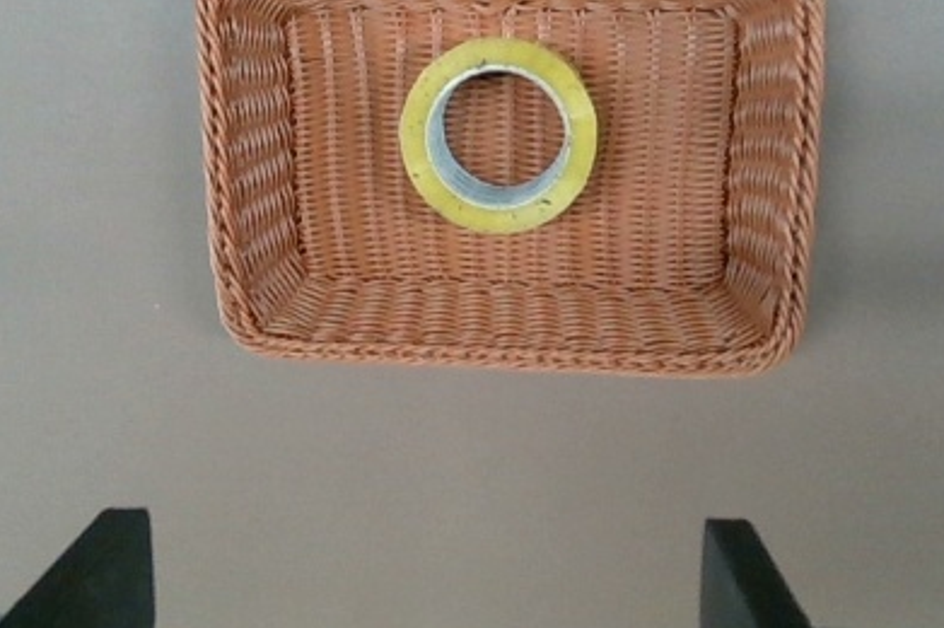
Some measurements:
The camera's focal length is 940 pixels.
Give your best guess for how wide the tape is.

4.4 inches

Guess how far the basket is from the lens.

21.8 inches

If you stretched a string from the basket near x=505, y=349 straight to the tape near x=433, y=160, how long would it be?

4.7 inches

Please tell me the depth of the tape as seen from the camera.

21.5 inches

